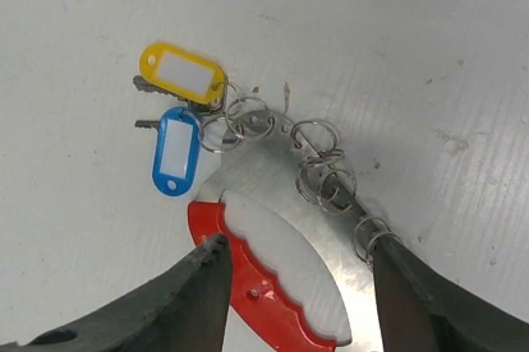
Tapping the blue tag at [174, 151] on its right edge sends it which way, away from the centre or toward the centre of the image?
away from the centre
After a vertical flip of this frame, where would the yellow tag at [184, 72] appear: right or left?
left
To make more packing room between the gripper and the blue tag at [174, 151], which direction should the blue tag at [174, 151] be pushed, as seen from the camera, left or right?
left
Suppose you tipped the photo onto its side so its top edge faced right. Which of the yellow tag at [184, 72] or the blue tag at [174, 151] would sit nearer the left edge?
the blue tag
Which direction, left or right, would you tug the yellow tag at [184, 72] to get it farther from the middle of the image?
left
